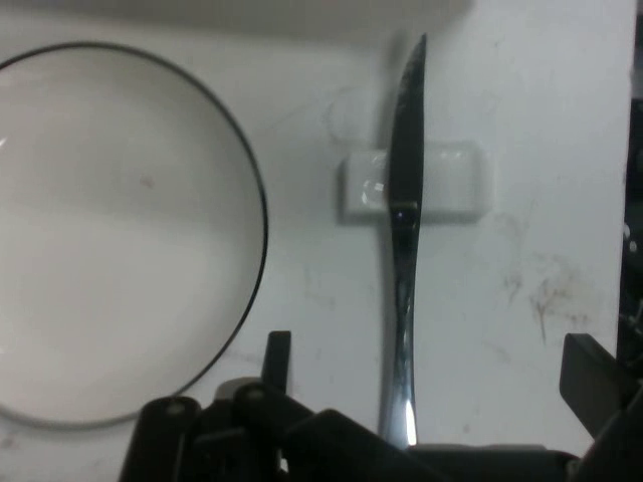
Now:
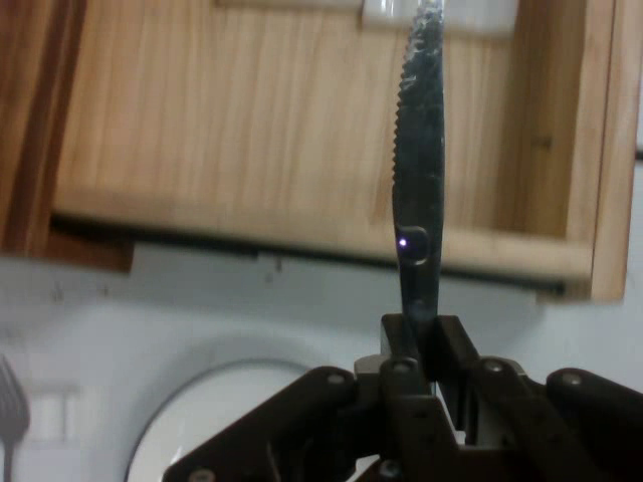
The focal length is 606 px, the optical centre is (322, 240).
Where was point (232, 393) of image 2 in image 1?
[48, 109]
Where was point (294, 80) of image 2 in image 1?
out of view
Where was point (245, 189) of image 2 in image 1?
out of view
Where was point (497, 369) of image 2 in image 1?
on the gripper
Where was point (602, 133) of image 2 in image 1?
out of view
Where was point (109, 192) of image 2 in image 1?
out of view
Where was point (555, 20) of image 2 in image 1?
out of view
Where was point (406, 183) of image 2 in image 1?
moved
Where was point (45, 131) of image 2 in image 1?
out of view
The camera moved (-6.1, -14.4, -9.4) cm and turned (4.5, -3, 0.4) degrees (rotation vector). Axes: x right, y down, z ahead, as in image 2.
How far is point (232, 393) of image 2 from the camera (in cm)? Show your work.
Match in image 1: (48, 109)
Lens distortion: small
With the camera's turn undone = (48, 109) rotated by (-4.5, 3, -0.4) degrees = (88, 162)
Parallax in y = 162 - 393 = -231 px
Pixels from centre = 162 - 240 = -78 px
Depth = (focal length * move down - pixels from centre * move ahead) / parallax = (606 * (-14.4) - (-78) * (-9.4)) / (-231) = (-8726.4 - 733.2) / (-231) = -9459.6 / (-231) = 41.0 cm
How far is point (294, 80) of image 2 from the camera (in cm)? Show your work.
Match in image 1: out of view, so can't triangulate
Estimated depth ~ 44.9 cm
